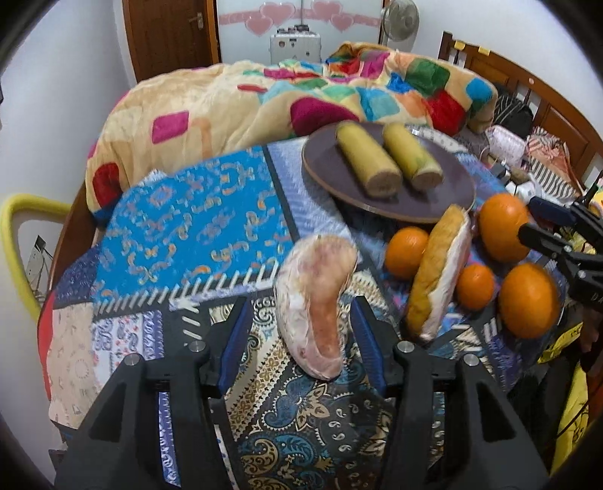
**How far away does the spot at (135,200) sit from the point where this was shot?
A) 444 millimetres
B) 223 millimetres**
B) 223 millimetres

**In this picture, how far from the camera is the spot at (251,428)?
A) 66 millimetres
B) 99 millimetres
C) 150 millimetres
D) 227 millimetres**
B) 99 millimetres

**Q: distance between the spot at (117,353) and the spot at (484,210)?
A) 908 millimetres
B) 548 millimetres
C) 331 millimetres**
C) 331 millimetres

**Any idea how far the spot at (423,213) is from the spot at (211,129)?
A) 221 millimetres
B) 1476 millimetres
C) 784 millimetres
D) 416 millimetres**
D) 416 millimetres

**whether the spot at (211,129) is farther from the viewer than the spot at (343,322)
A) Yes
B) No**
A) Yes

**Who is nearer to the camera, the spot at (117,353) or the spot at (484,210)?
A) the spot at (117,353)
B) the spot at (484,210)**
A) the spot at (117,353)

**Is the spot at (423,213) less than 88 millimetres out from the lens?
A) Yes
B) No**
B) No

